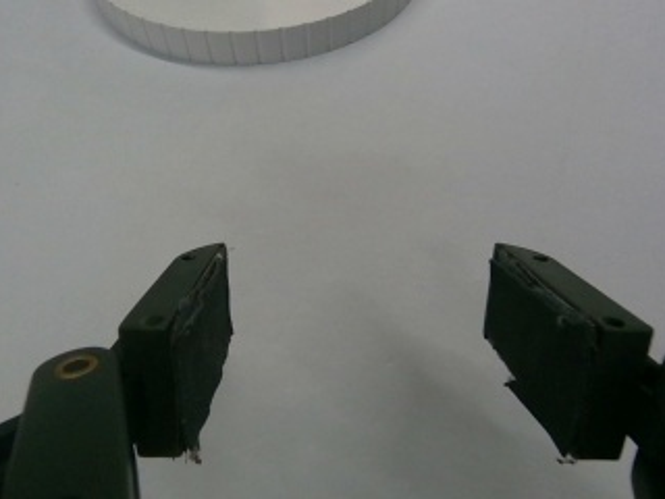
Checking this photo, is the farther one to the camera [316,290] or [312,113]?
[312,113]

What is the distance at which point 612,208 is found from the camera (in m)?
0.16

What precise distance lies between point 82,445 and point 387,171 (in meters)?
0.13

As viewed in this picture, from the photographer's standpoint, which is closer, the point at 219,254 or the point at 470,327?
the point at 219,254

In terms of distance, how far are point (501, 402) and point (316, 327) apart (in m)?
0.06

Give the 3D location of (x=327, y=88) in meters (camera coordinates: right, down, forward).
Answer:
(-0.002, -0.066, 0.184)

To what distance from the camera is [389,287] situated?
0.460 feet

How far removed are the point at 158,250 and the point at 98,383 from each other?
0.09m

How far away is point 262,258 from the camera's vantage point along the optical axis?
0.14 metres

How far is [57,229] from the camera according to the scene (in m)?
0.15

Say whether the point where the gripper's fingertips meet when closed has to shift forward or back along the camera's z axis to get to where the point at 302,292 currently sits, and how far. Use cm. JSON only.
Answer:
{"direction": "forward", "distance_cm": 2.7}

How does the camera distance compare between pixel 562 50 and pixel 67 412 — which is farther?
pixel 562 50

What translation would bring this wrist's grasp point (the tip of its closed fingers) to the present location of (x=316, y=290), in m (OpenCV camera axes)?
(-0.010, 0.004, 0.027)

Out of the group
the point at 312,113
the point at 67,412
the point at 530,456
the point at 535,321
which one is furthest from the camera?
the point at 312,113

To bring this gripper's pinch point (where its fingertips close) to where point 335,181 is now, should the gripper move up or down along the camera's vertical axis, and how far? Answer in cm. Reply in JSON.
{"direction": "up", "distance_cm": 3.2}

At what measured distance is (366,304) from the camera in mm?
137

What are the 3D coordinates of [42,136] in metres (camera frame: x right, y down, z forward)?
(-0.113, -0.044, 0.171)

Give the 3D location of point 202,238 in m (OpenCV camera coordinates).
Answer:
(-0.043, -0.004, 0.149)

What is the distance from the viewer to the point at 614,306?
7.2 cm

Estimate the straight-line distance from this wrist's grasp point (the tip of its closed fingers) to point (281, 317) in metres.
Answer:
0.03

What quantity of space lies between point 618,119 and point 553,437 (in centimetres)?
14.9

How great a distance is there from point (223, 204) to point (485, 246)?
89mm

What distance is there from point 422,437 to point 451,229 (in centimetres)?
6.7

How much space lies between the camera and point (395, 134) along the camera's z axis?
0.17 metres

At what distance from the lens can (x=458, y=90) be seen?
0.18 meters

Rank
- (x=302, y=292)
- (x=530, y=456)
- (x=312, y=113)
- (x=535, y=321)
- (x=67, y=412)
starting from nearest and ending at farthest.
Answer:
(x=67, y=412) < (x=535, y=321) < (x=530, y=456) < (x=302, y=292) < (x=312, y=113)

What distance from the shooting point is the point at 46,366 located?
0.209 ft
